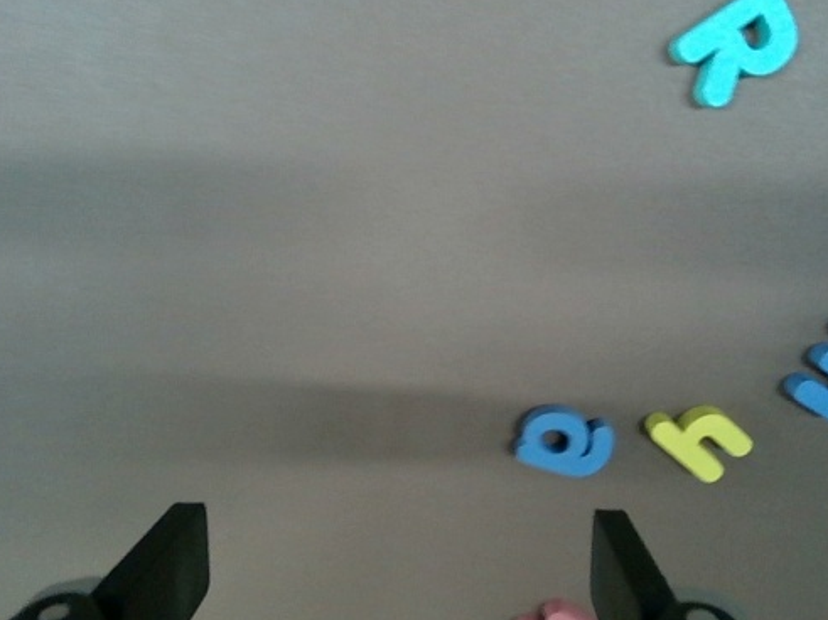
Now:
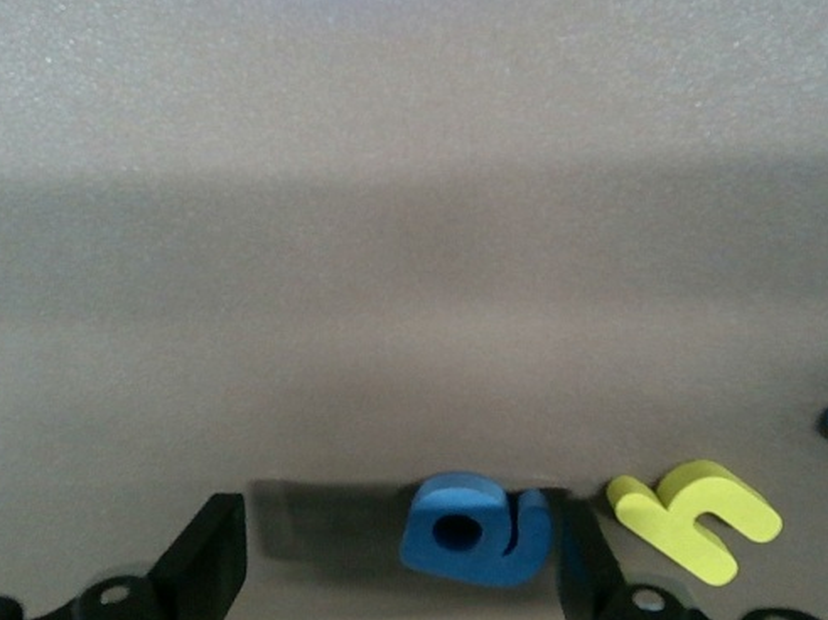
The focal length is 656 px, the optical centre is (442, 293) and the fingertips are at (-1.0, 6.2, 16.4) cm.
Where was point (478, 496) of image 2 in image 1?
[568, 420]
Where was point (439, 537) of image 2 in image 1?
[543, 444]
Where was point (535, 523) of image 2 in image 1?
[603, 437]
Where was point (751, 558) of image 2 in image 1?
[732, 466]
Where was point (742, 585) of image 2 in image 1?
[725, 482]
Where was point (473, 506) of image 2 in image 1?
[565, 426]
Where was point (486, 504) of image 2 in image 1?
[573, 426]
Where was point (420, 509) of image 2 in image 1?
[531, 428]
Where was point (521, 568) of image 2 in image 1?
[593, 463]
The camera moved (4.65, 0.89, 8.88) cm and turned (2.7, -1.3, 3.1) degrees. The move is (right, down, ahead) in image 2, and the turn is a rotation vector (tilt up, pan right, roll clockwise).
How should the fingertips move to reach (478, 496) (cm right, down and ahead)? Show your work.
In image 1: (568, 420)
Lens distortion: small
With the camera's turn undone = (568, 420) rotated by (-2.7, 1.3, -3.1) degrees = (593, 446)
Parallax in x = 593 - 478 = 115 px
Pixels from centre = 593 - 442 = 151 px
Depth = (focal length × move right - pixels from centre × move ahead) / parallax = (656 × 4.65 - 151 × 8.88) / 115 = (3050.4 - 1340.88) / 115 = 1709.52 / 115 = 14.9 cm
Right of the camera = (x - centre x) × depth / focal length = (478 - 442) × 14.9 / 656 = 0.8 cm
Down from the camera = (y - centre y) × depth / focal length = (496 - 293) × 14.9 / 656 = 4.6 cm
Offset = (right, down, depth) - fingertips = (0.8, 4.6, 14.9) - (-1.0, 6.2, 16.4) = (1.8, -1.6, -1.5) cm
Between the fingers? maybe
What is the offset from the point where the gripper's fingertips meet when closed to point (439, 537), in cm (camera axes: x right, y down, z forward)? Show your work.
In image 1: (543, 444)
Lens distortion: small
With the camera's turn undone = (543, 444) rotated by (-2.7, 1.3, -3.1) degrees = (569, 471)
Parallax in x = 569 - 439 = 130 px
Pixels from centre = 569 - 442 = 127 px
Depth = (focal length × move right - pixels from centre × move ahead) / parallax = (656 × 4.65 - 127 × 8.88) / 130 = (3050.4 - 1127.76) / 130 = 1922.64 / 130 = 14.8 cm
Right of the camera = (x - centre x) × depth / focal length = (439 - 442) × 14.8 / 656 = -0.1 cm
Down from the camera = (y - centre y) × depth / focal length = (537 - 293) × 14.8 / 656 = 5.5 cm
Offset = (right, down, depth) - fingertips = (-0.1, 5.5, 14.8) - (-1.0, 6.2, 16.4) = (0.9, -0.7, -1.6) cm
Between the fingers? yes
